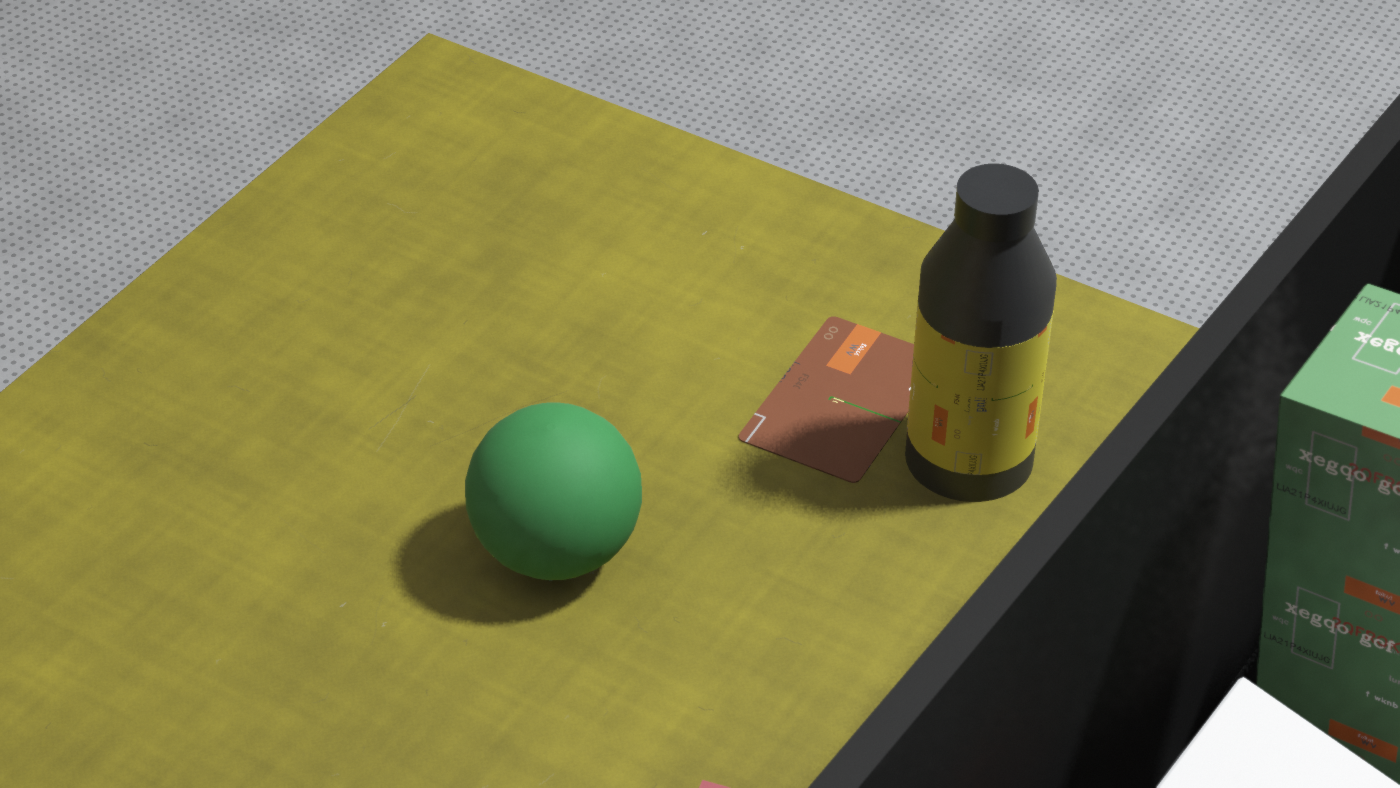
### The ball at column 553, row 491 — depth (inches)?
39.3

### I want to know how far the bottle at column 981, row 341 is from the camera. Give it in inches.
40.1

### Camera-to-spot at column 1335, row 251 range (inches)?
34.5

### Tell me the distance between the camera and the card at column 837, row 401. Give it in inches.
44.0

